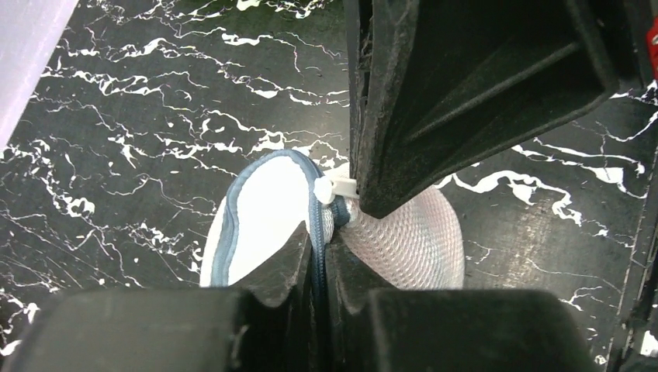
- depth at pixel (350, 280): 8 centimetres
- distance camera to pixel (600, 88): 8 centimetres
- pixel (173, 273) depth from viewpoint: 34 centimetres
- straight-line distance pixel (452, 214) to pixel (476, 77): 12 centimetres
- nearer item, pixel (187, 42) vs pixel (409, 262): Pixel (409, 262)
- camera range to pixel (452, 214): 19 centimetres
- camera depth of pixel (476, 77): 9 centimetres
